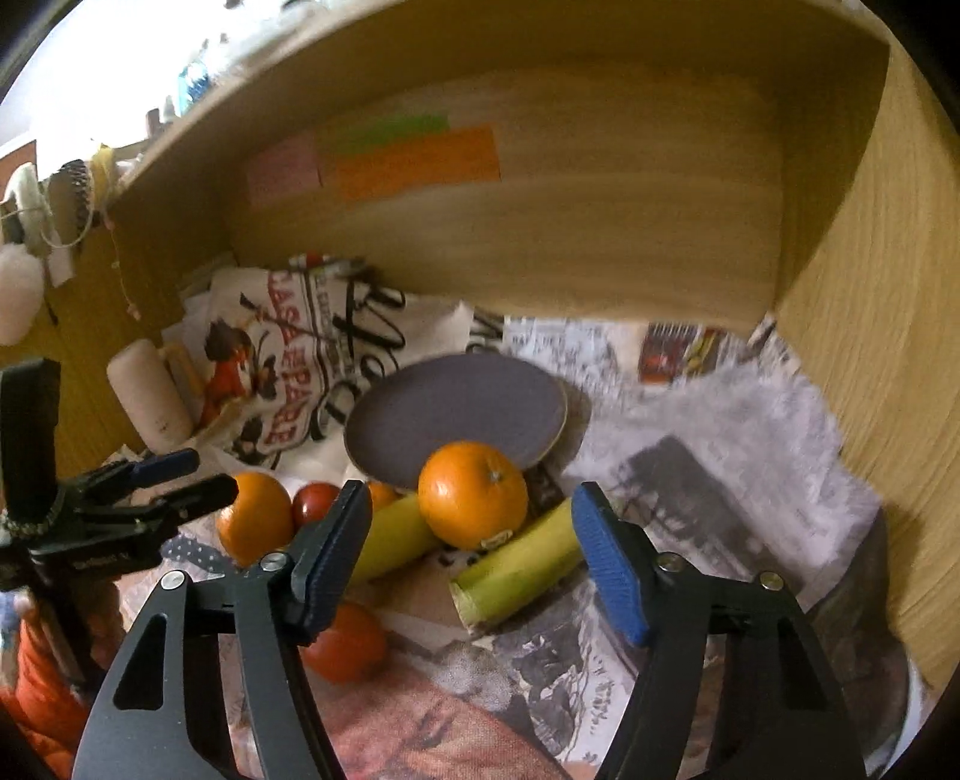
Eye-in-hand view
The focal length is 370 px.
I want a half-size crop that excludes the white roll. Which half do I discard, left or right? left
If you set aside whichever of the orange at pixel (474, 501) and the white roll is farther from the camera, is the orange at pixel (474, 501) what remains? yes
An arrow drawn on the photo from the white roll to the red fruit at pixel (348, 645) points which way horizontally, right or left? right
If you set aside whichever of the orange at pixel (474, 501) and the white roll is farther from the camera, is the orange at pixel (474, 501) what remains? yes
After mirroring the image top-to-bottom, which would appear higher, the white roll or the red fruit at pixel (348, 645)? the red fruit
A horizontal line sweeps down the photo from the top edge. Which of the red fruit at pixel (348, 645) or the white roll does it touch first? the white roll
